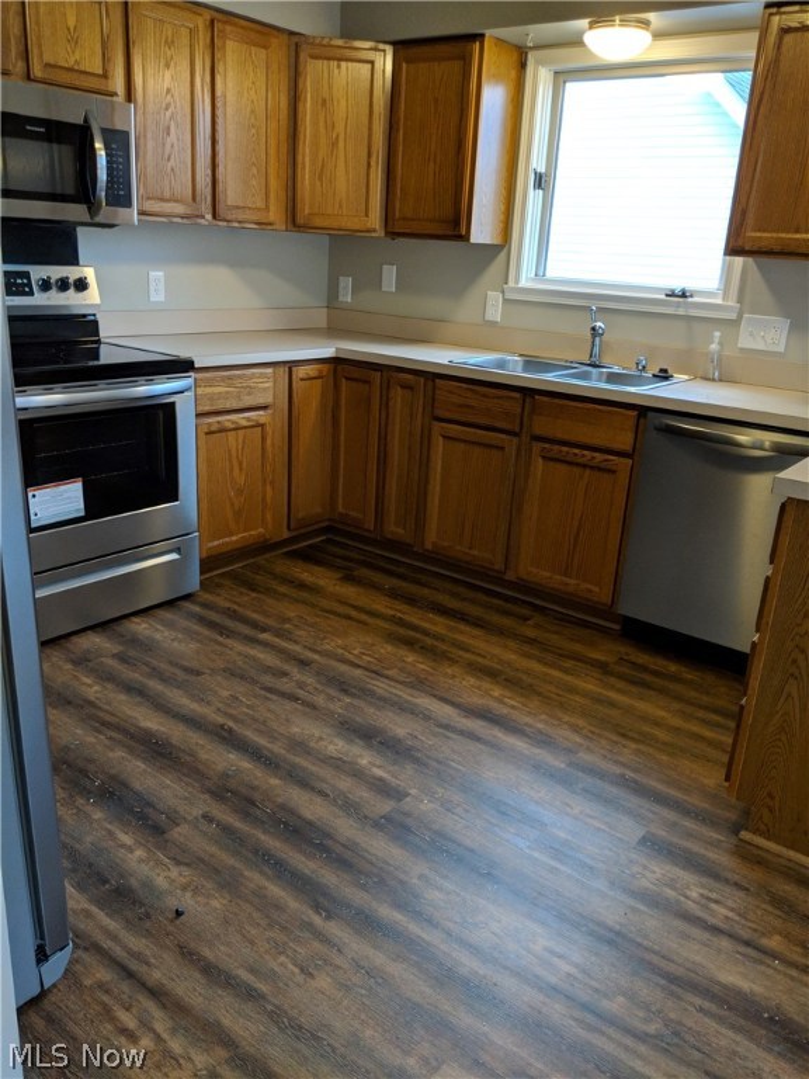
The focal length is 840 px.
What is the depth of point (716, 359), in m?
3.251
